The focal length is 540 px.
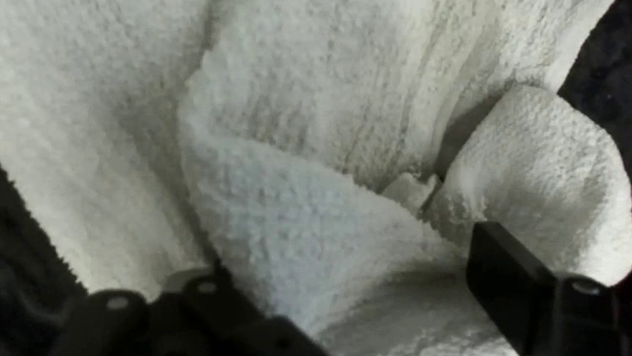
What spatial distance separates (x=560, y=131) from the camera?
0.18 metres

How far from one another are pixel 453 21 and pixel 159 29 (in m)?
0.09

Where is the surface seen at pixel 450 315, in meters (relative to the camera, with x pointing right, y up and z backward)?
(0.037, -0.038, -0.156)

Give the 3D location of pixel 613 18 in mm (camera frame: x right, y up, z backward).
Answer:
(99, 53, -192)

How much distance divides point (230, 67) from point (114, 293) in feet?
0.20

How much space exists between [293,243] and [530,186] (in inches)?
3.54

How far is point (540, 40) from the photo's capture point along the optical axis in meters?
0.18

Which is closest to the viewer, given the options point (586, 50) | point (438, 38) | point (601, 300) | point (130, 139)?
point (601, 300)

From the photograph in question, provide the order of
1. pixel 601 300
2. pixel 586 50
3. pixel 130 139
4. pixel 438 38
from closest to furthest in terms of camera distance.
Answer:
pixel 601 300 < pixel 130 139 < pixel 438 38 < pixel 586 50

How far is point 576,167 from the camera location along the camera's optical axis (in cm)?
17.8

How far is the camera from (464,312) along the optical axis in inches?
6.20

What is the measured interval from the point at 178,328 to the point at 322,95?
0.08m

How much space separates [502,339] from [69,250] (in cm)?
12.5

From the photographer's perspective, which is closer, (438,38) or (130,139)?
(130,139)

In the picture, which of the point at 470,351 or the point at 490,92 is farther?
the point at 490,92

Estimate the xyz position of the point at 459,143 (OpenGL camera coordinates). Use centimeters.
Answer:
(4.8, 1.2, -19.0)

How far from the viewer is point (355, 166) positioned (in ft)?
0.58

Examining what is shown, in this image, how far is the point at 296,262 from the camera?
0.13 meters

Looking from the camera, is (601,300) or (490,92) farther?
(490,92)

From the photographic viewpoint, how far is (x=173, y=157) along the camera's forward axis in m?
0.14

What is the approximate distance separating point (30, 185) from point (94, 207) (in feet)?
0.06

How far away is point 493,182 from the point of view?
18.2 centimetres

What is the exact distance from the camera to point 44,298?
0.679 ft
